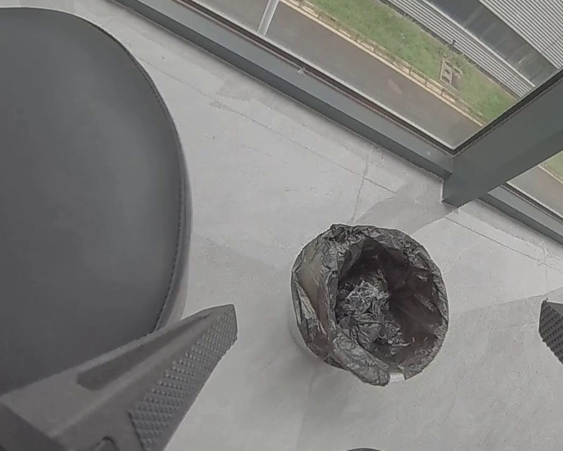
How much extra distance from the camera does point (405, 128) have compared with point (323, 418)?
about 224mm
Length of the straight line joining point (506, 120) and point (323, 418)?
about 806mm
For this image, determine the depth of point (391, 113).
about 814mm
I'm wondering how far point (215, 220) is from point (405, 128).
about 559mm
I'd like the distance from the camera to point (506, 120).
about 652mm
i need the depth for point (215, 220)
about 653mm
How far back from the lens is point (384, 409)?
about 623mm
